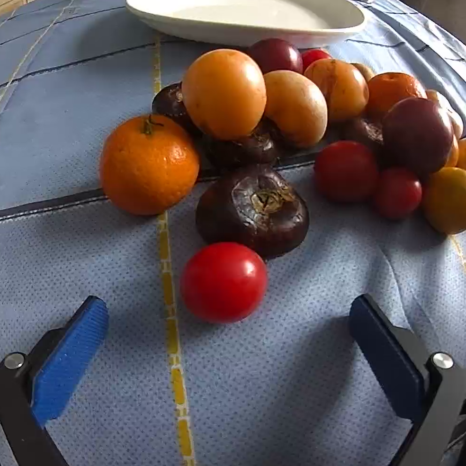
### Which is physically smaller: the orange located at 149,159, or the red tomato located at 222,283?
the red tomato

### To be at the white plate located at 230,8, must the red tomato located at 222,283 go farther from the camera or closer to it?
farther

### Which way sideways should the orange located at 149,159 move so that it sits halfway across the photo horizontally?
right

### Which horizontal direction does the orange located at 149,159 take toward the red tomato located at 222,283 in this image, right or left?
right

